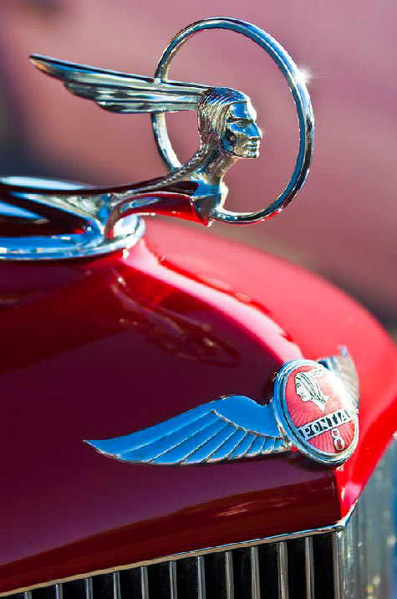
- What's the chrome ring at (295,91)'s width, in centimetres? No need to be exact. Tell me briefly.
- The chrome ring at (295,91) is roughly 10 centimetres across.
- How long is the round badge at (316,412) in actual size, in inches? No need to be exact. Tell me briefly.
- Physically, the round badge at (316,412) is about 2 inches in length.
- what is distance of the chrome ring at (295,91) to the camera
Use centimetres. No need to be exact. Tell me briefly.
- From where the picture was taken, the chrome ring at (295,91) is about 62 centimetres away.
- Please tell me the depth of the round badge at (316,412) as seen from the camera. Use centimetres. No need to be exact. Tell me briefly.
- Measured from the camera, the round badge at (316,412) is 62 centimetres away.
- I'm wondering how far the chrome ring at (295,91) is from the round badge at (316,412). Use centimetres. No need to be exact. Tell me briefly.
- The round badge at (316,412) and the chrome ring at (295,91) are 16 centimetres apart.
